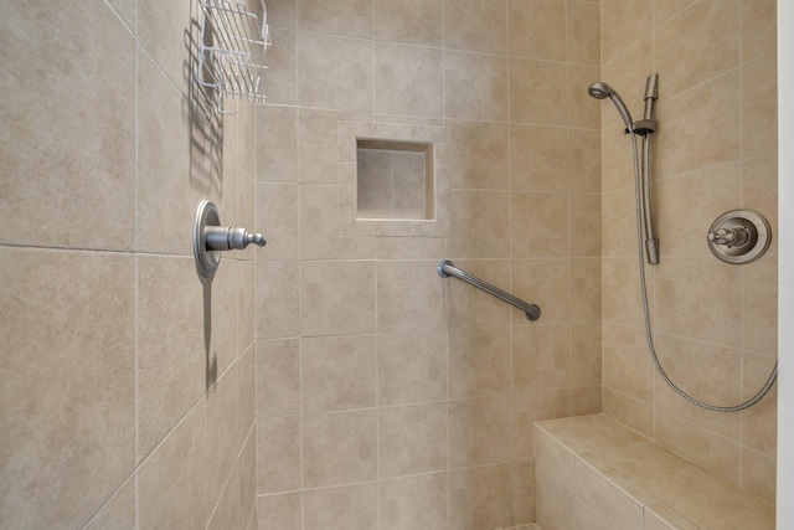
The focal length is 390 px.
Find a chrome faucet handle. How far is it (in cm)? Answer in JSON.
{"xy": [217, 238], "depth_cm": 78.9}
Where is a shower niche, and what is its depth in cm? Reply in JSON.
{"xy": [393, 179], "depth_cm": 145.4}
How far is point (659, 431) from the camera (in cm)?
128.9
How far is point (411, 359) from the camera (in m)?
1.36
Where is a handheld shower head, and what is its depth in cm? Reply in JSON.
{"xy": [615, 99], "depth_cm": 130.7}
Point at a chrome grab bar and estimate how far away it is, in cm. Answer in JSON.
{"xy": [488, 288], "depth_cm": 134.8}
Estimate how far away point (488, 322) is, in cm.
141.4
